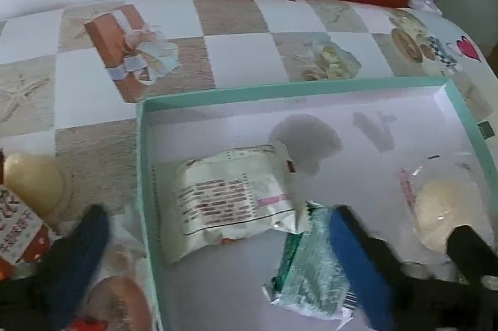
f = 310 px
Prompt: If a pointer landed on the green packet at column 311, row 284 when it was meant for the white snack packet at column 233, row 194, which direction would correct it, left or right?
Response: left

Prompt: If the green packet at column 311, row 284 and the white snack packet at column 233, row 194 were both pushed rightward across the camera's view, which of the white snack packet at column 233, row 194 or the green packet at column 311, row 284 would be in the lead?
Response: the green packet

